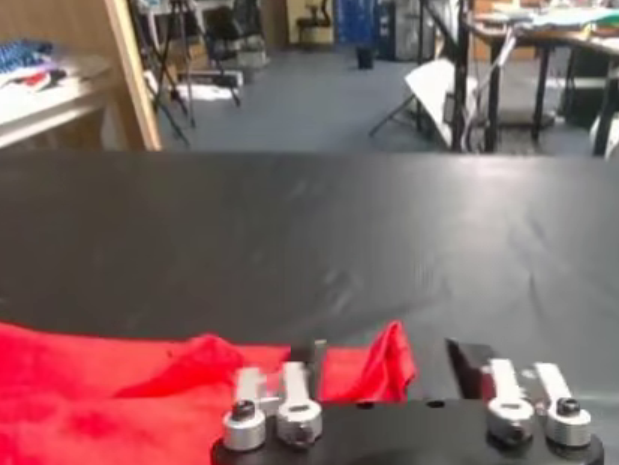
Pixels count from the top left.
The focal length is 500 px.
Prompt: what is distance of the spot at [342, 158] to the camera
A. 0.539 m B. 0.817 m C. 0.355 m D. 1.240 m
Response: A

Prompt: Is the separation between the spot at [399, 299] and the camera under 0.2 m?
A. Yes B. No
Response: B

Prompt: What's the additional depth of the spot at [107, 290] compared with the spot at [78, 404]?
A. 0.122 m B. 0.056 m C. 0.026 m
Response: A

